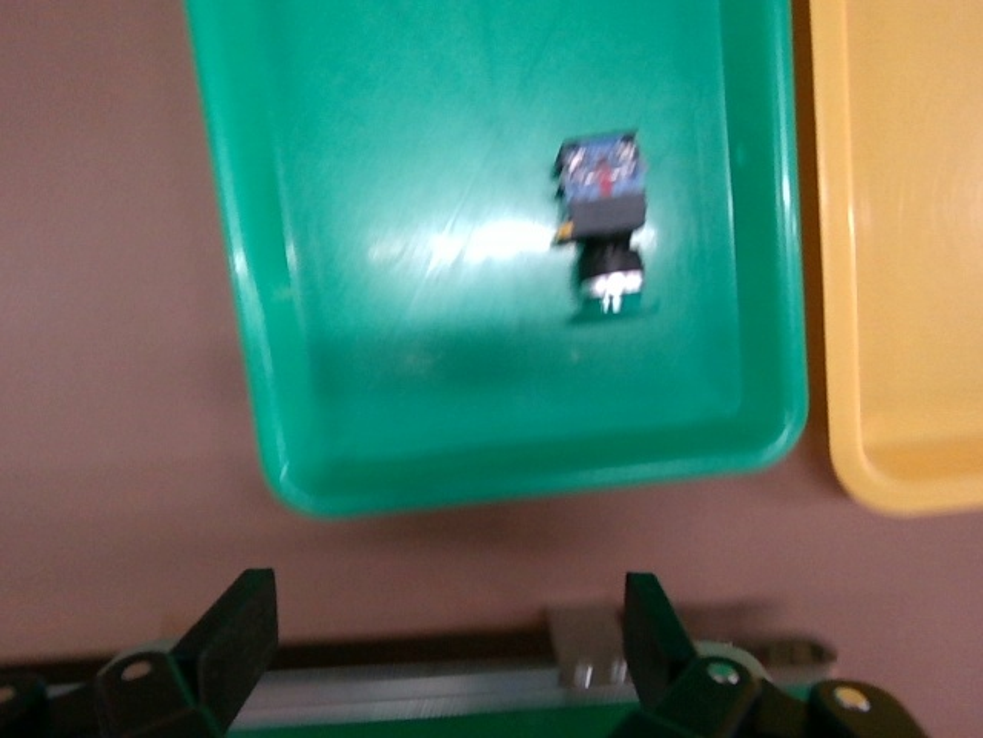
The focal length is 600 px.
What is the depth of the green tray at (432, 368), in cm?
26.5
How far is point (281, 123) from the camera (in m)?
0.276
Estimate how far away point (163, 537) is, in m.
0.304
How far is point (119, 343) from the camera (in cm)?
29.1
